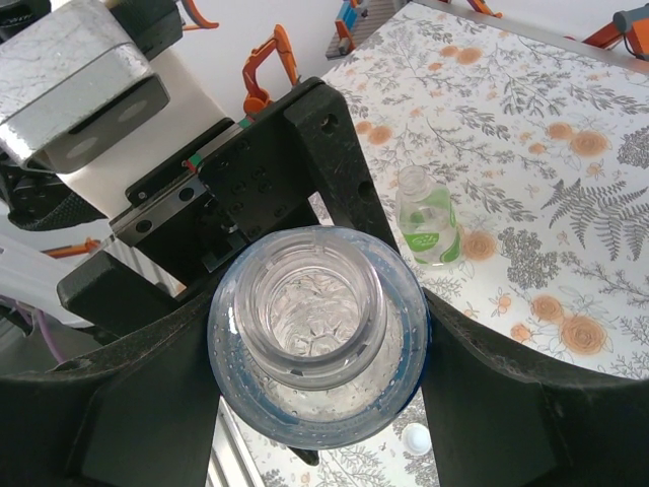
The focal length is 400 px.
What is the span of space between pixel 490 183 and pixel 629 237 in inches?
6.62

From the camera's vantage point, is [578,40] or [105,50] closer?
[105,50]

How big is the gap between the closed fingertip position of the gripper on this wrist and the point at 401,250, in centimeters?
40.3

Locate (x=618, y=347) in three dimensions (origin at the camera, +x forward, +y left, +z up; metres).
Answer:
(0.389, -0.287, -0.104)

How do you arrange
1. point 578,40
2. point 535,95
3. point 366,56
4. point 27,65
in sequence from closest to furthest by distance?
1. point 27,65
2. point 535,95
3. point 578,40
4. point 366,56

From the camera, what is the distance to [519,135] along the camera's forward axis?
55.2 centimetres

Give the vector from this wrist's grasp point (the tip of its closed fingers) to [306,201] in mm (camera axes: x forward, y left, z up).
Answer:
(40, 8, 38)

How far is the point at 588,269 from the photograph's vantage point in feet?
1.42

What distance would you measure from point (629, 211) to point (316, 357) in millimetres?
494

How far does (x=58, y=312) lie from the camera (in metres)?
0.46

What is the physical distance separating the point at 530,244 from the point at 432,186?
0.545ft

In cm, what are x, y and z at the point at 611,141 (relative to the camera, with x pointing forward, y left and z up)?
(49.4, -35.7, 12.6)

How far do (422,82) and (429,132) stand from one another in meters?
0.12

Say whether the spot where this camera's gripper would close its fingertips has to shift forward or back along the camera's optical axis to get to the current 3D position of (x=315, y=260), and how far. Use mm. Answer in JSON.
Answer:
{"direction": "back", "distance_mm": 41}

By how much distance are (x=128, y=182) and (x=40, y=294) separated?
0.39m

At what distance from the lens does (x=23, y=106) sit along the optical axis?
0.309 feet

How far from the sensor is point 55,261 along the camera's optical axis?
470 mm

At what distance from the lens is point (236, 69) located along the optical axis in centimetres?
76.4

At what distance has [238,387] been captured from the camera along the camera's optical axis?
0.336 feet

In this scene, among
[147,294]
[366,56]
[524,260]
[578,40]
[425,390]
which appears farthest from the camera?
[366,56]

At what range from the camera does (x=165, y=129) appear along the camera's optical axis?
142 mm

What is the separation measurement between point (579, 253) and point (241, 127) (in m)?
0.44

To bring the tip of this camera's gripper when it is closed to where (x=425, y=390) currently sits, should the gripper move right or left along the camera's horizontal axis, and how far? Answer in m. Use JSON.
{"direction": "right", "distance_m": 0.032}

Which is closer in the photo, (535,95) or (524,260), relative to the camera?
(524,260)

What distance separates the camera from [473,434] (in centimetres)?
8.3

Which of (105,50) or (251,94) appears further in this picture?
(251,94)

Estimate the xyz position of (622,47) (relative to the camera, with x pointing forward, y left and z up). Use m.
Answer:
(0.569, -0.426, 0.280)
